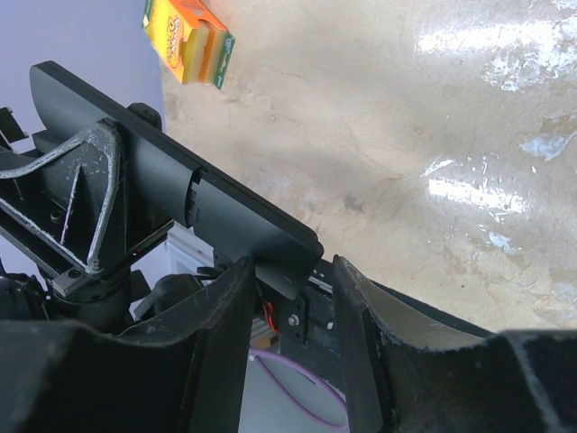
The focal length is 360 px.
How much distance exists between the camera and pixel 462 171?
256 millimetres

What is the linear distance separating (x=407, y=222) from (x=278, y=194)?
167 millimetres

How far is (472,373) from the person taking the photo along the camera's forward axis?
39mm

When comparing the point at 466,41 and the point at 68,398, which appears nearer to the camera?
the point at 68,398

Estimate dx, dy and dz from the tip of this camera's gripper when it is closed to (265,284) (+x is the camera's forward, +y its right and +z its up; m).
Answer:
(0.305, -0.037, -0.062)

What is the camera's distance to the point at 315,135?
0.352 m

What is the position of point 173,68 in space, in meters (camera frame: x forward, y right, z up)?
(0.437, -0.151, 0.191)

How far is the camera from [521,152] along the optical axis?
8.90 inches

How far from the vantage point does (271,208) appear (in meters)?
0.140

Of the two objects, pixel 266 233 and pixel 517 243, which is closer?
pixel 266 233

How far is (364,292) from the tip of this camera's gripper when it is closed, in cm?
5.2

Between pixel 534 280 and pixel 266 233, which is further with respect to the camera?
pixel 534 280

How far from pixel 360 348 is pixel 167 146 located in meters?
0.111

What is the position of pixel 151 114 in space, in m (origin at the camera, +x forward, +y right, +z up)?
(0.157, -0.064, 0.048)

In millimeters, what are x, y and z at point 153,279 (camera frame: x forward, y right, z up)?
(704, -283, -114)

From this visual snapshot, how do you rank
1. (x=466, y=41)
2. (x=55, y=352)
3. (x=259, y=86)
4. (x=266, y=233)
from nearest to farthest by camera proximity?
(x=55, y=352), (x=266, y=233), (x=466, y=41), (x=259, y=86)

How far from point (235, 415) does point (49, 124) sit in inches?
6.33

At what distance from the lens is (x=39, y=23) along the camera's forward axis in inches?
18.90

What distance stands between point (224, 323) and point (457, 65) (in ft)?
0.794

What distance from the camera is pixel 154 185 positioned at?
0.155 m

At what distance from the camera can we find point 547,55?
0.205 metres

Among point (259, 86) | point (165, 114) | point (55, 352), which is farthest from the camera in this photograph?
point (165, 114)

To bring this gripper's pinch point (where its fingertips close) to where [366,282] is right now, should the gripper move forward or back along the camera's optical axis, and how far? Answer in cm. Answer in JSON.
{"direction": "back", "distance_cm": 3.7}

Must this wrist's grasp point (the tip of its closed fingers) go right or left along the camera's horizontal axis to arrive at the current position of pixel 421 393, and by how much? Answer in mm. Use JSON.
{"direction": "right", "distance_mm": 21}

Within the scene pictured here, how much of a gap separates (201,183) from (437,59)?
0.203 m

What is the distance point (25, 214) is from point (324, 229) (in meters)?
0.256

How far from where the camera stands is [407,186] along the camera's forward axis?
0.291 meters
